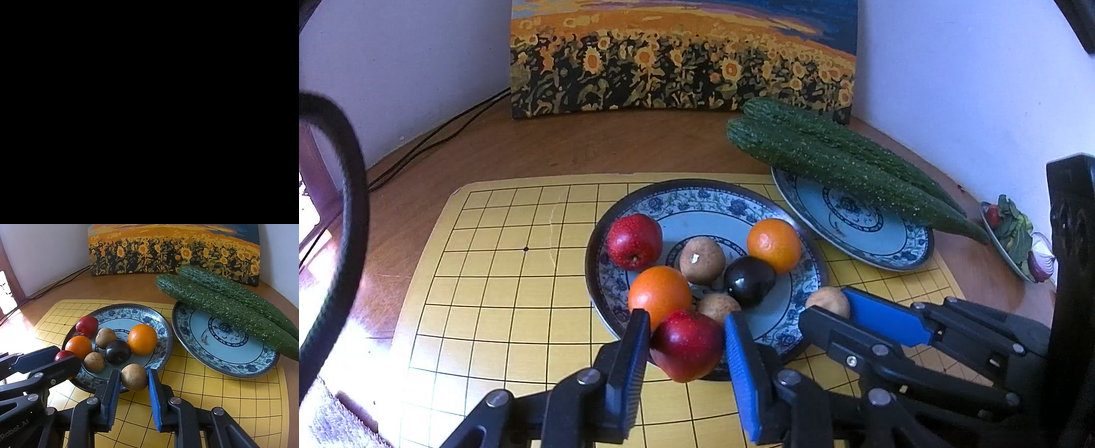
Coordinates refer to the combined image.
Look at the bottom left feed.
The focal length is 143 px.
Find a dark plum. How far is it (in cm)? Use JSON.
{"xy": [118, 352], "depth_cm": 15.1}
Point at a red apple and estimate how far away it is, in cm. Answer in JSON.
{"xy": [87, 326], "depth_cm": 18.3}
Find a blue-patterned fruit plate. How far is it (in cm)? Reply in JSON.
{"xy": [153, 318], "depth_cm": 20.2}
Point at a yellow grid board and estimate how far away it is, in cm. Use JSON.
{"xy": [216, 401], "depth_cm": 11.9}
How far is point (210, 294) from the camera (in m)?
0.161
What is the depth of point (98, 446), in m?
0.105
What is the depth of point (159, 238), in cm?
29.5
